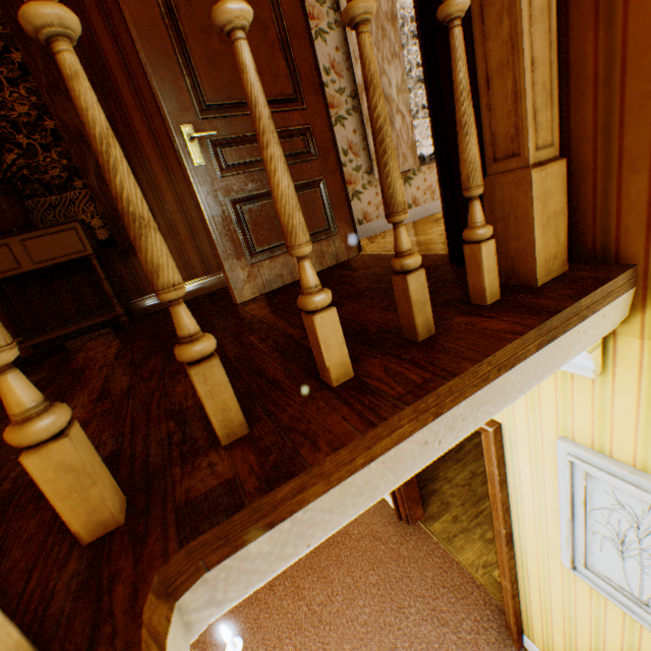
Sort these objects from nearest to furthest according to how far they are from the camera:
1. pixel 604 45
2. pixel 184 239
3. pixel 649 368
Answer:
pixel 604 45 < pixel 649 368 < pixel 184 239

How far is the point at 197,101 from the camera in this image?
2115 millimetres

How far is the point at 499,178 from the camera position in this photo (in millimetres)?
1214

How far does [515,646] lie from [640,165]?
12.8ft

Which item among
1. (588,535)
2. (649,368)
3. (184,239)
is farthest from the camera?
(184,239)

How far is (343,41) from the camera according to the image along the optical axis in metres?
3.53

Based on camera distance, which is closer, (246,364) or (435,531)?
(246,364)

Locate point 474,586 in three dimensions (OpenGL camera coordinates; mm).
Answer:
(1553, -2719, -3393)

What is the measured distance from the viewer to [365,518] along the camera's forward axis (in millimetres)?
4438

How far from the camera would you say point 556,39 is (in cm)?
114

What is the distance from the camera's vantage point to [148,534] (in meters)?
0.64

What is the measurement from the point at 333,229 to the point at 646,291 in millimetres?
2114

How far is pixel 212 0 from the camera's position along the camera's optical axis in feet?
6.81

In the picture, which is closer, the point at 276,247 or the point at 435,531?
the point at 276,247

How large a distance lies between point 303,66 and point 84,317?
2698 mm

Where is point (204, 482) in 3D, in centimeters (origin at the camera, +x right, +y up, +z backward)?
(-27, -35, -73)

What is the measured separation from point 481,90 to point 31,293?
3.46 meters

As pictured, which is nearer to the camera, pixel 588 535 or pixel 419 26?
pixel 419 26

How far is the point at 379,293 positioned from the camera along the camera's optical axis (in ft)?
5.65

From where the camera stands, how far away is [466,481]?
14.9ft

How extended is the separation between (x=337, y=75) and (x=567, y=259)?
3.41 metres

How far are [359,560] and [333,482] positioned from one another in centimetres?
409

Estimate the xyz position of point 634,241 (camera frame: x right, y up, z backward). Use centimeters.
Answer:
(111, 30, -117)
